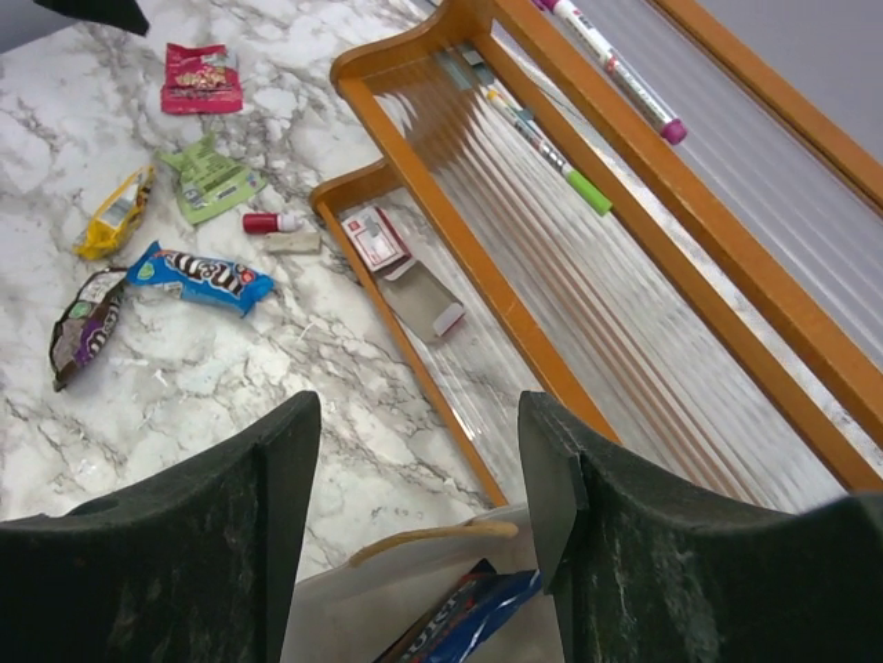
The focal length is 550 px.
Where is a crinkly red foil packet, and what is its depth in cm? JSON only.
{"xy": [200, 75], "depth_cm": 62.6}
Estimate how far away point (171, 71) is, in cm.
63.0
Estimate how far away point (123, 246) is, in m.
0.533
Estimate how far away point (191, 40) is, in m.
0.671
